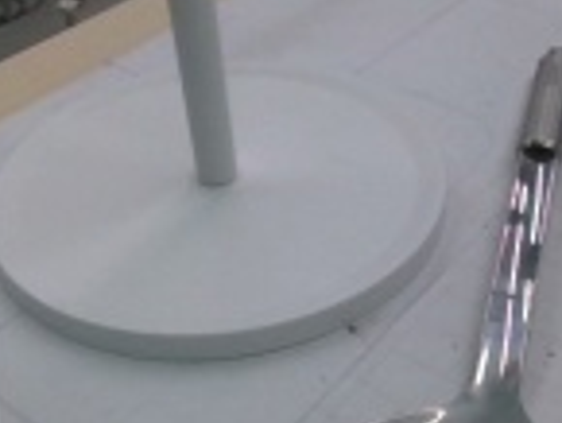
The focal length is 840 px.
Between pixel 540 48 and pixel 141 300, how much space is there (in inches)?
11.65

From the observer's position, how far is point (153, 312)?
322mm

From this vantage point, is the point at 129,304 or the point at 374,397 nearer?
the point at 374,397

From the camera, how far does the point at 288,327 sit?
31.5 cm

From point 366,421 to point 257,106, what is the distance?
201 millimetres

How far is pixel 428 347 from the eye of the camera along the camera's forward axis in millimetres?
315

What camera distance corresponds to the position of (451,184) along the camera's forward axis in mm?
395

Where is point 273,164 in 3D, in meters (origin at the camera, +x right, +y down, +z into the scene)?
(-0.003, -0.021, 0.399)

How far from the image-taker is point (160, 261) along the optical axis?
0.35 meters

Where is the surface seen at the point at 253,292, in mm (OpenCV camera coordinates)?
(-10, 32, 327)

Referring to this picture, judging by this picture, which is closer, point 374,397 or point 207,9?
point 374,397

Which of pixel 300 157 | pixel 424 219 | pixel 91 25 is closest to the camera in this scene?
pixel 424 219

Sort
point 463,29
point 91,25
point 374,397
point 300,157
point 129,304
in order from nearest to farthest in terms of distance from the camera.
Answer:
point 374,397 → point 129,304 → point 300,157 → point 463,29 → point 91,25

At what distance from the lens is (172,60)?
508mm

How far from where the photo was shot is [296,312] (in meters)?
0.32

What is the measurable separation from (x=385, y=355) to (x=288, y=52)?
0.25 meters

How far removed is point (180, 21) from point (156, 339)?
126 millimetres

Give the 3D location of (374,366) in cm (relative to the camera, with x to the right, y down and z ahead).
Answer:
(3.5, 5.8, 30.8)

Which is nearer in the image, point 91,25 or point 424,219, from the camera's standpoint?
point 424,219

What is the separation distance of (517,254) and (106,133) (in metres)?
0.21

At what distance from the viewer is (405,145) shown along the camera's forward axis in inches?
15.95

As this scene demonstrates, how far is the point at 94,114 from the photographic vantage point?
44.2 cm

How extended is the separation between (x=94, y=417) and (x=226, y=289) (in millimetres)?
70
